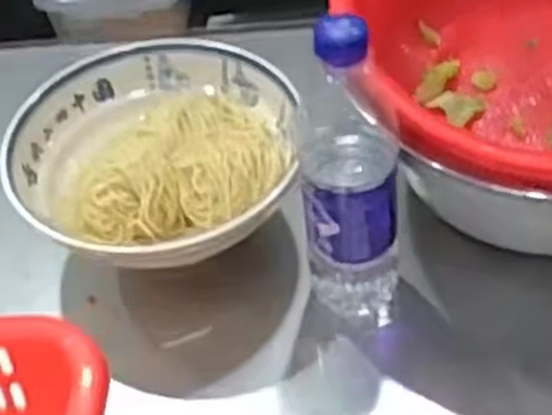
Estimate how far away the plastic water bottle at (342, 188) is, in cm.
58.7
